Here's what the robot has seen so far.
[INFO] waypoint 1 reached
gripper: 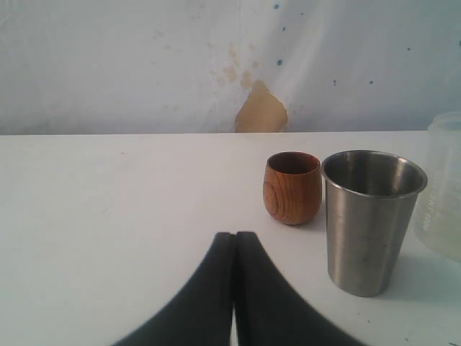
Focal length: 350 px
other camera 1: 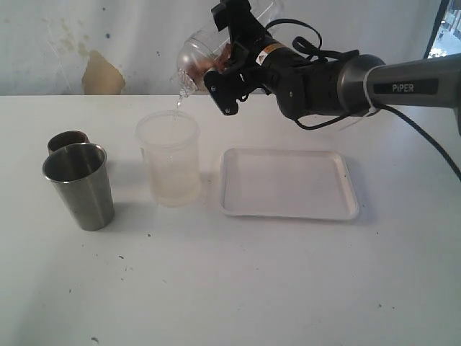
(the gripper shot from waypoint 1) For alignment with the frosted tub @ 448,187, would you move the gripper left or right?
Confirmed: right.
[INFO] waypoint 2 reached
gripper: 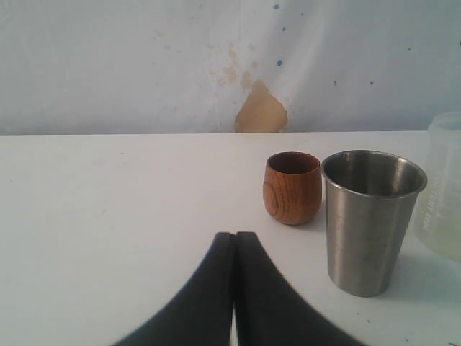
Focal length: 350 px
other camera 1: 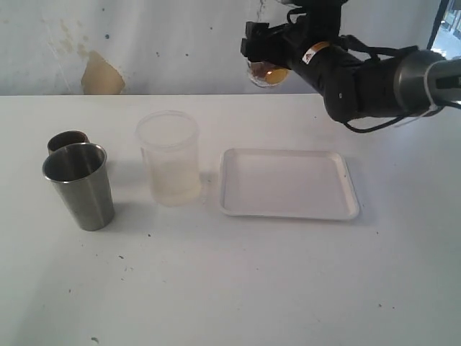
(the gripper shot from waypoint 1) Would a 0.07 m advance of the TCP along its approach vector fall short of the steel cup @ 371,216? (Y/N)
Y
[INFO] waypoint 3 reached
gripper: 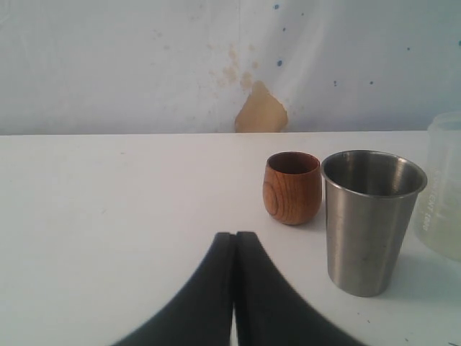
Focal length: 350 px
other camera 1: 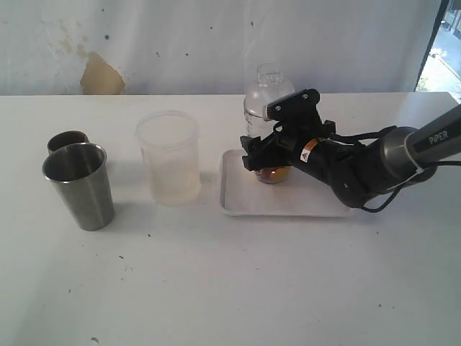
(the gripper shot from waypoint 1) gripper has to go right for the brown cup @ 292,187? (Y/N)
Y
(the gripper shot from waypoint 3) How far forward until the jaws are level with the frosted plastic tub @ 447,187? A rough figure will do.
0.23 m forward.
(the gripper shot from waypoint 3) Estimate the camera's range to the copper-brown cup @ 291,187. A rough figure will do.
The camera is 0.41 m from the copper-brown cup @ 291,187.
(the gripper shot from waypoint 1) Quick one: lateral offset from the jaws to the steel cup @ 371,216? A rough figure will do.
Approximately 0.12 m to the right.
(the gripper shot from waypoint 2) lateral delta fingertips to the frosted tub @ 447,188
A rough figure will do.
Something like 0.22 m to the right.
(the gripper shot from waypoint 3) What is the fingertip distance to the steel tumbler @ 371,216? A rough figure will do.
That's about 0.21 m.
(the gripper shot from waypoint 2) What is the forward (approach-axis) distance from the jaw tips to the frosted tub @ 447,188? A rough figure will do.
0.23 m.
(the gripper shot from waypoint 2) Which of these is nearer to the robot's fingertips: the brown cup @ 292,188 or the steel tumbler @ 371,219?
Go with the steel tumbler.
